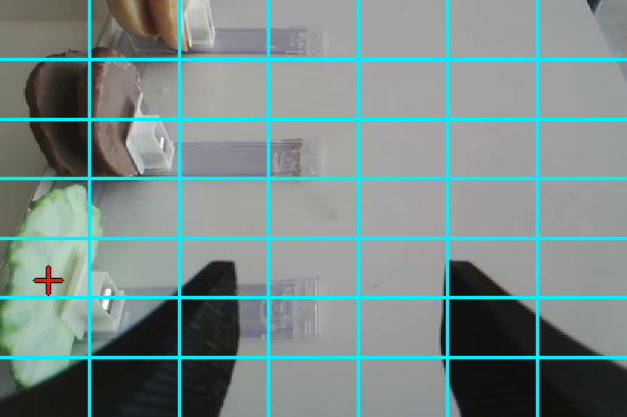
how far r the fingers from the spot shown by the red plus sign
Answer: 0.213 m
